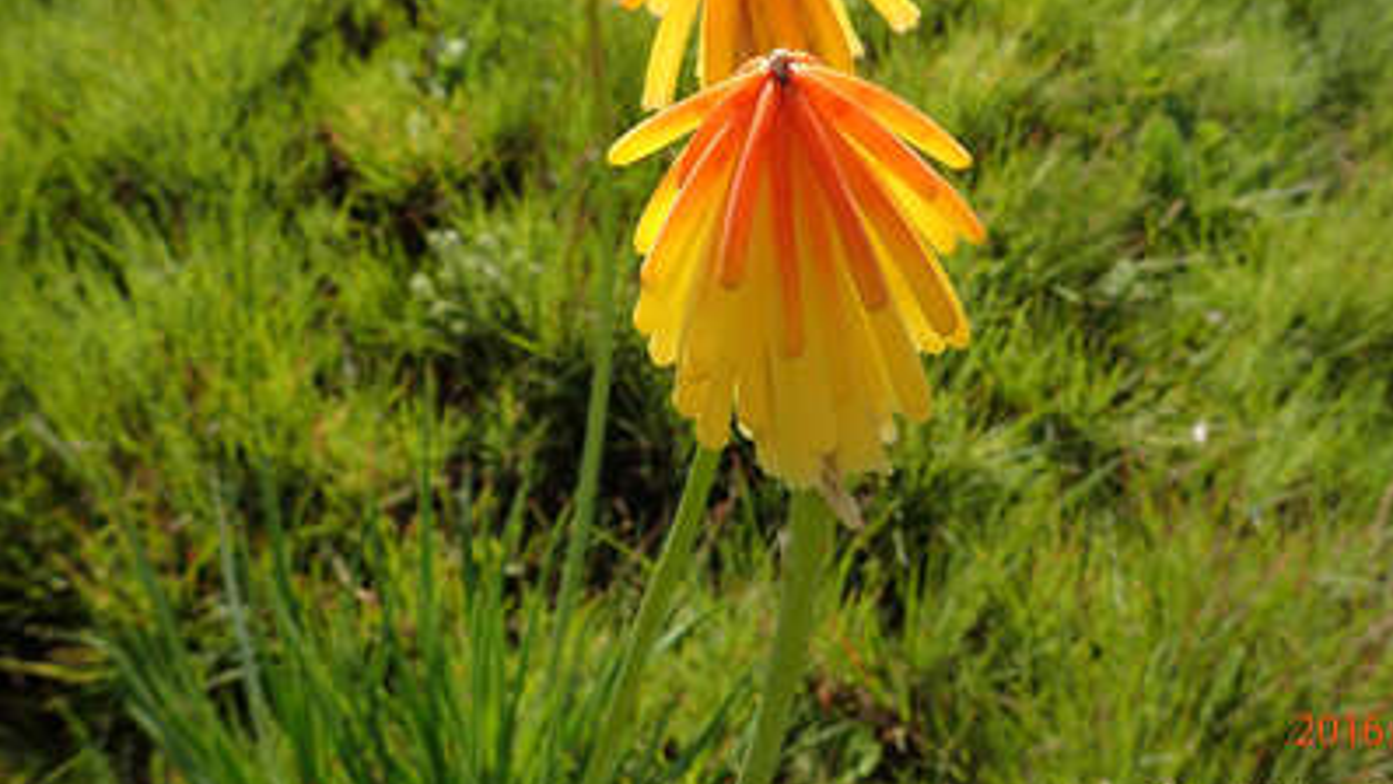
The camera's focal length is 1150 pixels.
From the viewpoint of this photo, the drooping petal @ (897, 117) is 8.7 inches away.
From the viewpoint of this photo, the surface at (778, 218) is 8.1 inches away.
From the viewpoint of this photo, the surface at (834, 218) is 8.2 inches away.
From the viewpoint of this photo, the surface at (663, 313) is 8.8 inches away.
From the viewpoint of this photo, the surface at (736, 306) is 8.3 inches away.
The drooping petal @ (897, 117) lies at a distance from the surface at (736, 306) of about 1.9 inches.
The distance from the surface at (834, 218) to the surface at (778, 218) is 0.4 inches.
